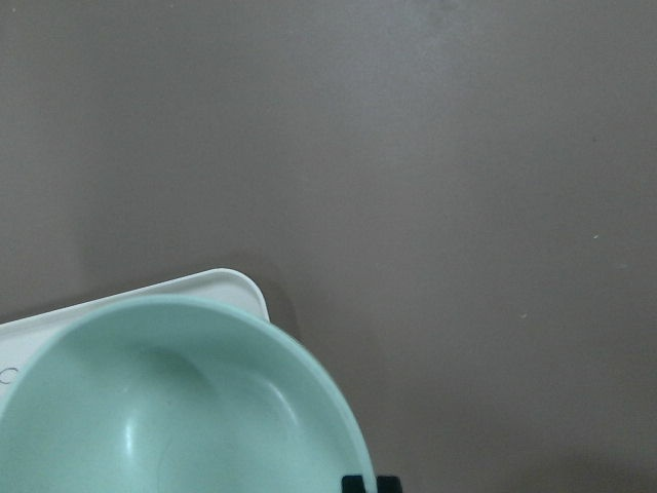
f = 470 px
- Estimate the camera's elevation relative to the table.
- 357 mm
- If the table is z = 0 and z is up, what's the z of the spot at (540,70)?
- 0 mm
